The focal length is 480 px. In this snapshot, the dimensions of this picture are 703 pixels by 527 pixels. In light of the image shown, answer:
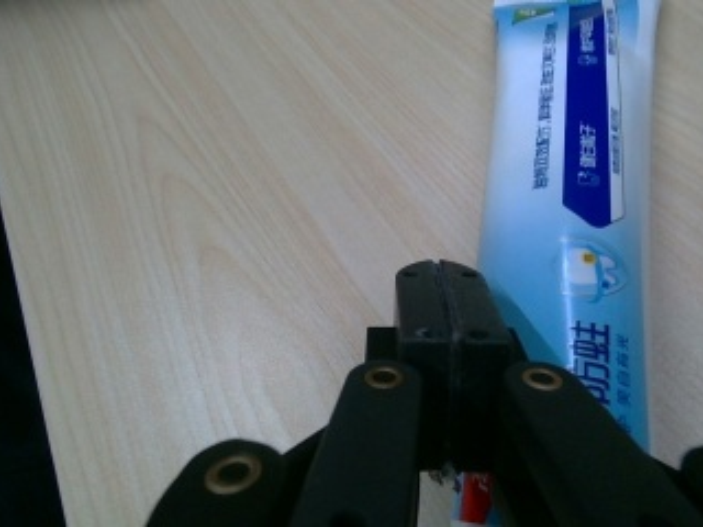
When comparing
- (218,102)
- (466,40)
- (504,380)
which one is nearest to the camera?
(504,380)

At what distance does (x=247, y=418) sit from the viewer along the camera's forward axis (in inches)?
5.52

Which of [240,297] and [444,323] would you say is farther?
[240,297]

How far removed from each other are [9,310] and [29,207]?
9.7 cm

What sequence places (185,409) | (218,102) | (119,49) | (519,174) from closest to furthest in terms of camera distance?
(519,174) < (185,409) < (218,102) < (119,49)

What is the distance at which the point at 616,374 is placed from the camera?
9.8cm

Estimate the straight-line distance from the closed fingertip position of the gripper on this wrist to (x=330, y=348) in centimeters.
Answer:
4.3

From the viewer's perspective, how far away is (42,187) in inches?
8.39

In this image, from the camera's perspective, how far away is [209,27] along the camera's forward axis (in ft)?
0.77

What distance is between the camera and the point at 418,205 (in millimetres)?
156

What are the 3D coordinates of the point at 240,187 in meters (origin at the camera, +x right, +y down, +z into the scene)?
(-0.041, -0.028, 0.181)

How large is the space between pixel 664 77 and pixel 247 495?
17.5 centimetres

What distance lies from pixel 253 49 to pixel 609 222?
173 mm

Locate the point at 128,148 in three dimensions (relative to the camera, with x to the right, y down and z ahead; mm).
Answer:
(-94, -49, 209)

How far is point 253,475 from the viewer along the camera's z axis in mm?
55

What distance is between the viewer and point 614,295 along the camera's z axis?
4.06 inches

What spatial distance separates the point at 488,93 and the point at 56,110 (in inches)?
7.93

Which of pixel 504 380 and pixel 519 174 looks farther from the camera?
pixel 519 174

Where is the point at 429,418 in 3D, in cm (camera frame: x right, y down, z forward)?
(1.3, 2.5, 7.6)

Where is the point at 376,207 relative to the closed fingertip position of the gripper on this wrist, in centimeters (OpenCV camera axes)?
(-0.9, -2.5, 4.9)

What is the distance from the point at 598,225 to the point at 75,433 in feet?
0.53

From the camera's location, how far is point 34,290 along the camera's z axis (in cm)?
18.7

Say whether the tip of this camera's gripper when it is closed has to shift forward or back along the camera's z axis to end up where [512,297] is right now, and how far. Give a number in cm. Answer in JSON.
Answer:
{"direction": "back", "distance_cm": 2.0}

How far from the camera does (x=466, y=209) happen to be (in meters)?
0.15

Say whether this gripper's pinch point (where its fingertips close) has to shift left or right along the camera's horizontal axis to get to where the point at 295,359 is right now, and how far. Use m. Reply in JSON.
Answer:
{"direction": "left", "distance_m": 0.034}

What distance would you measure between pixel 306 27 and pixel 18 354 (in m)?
0.22

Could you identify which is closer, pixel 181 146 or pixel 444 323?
pixel 444 323
